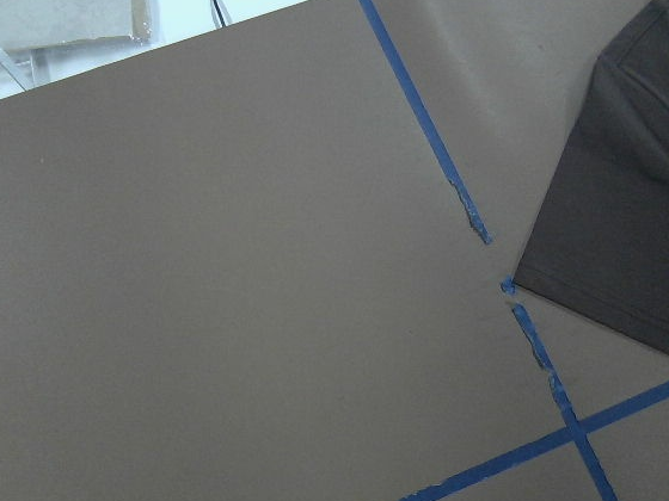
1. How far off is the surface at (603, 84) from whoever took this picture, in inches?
Around 18.2 inches
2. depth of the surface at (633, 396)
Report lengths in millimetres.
Around 391 millimetres
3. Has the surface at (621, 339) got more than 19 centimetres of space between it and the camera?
Yes
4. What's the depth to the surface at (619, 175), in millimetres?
Around 439 millimetres
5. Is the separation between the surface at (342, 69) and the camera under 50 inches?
Yes
